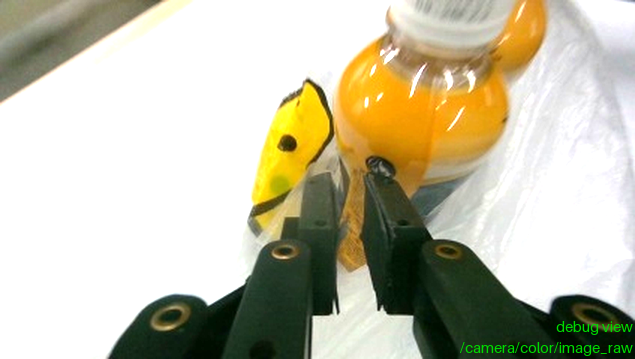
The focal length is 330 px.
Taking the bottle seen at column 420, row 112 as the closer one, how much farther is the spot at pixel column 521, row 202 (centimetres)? Depth-wise, the spot at pixel column 521, row 202 exceeds the bottle seen at column 420, row 112 by 11.9 centimeters.
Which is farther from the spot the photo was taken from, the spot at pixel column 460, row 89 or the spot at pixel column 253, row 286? Measured from the camera, the farther of the spot at pixel column 460, row 89 and the spot at pixel column 253, row 286 is the spot at pixel column 460, row 89.
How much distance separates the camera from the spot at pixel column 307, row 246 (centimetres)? The camera depth at the spot at pixel column 307, row 246 is 7.1 centimeters.
